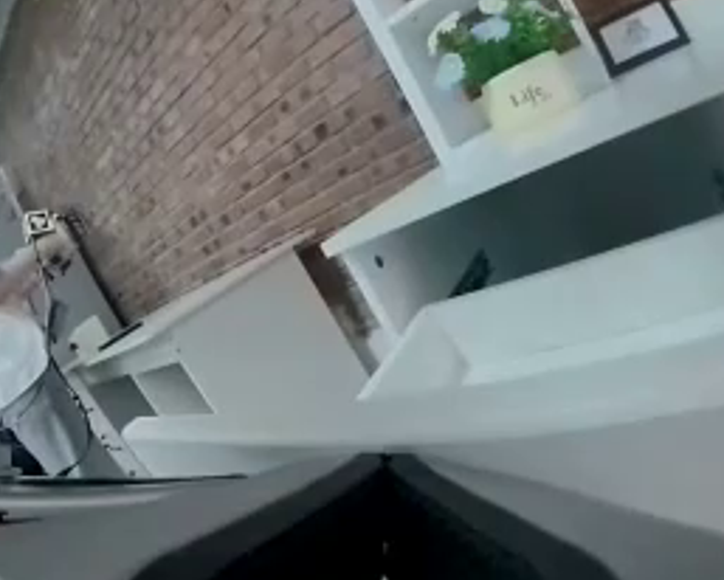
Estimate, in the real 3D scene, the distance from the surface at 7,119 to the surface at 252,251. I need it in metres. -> They're about 2.078 m apart.
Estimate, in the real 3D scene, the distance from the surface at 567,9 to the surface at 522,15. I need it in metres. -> They're about 0.115 m apart.
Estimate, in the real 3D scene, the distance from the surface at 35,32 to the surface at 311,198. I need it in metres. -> They're about 1.765 m apart.
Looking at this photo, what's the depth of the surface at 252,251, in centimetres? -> It's roughly 146.4 cm from the lens.
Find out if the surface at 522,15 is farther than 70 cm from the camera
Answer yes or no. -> No.
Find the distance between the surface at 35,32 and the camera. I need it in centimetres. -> The depth is 156.3 cm.
